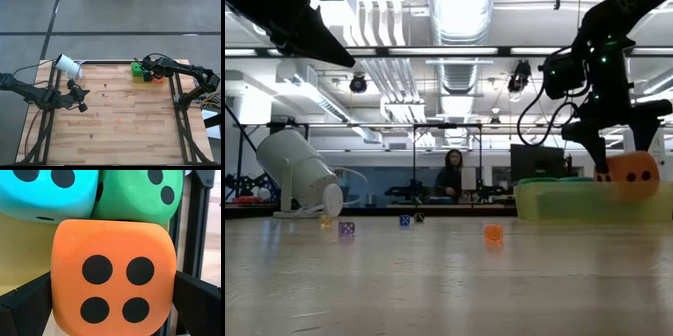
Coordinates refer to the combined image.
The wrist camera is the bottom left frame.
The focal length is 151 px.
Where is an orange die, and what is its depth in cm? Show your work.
Location: (114, 273)
Endpoints: (51, 277), (174, 277)
Apparent size = 174 − 51 = 123 px
Actual size ≈ 7.6 cm
Distance = focal length × actual size / apparent size = 151 × 7.6 / 123 = 9.3 cm
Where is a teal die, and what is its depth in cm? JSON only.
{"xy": [43, 190], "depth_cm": 11.0}
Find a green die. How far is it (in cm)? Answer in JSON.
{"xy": [146, 195], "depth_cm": 12.7}
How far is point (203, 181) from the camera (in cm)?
22.9
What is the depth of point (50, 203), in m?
0.114
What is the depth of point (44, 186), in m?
0.110
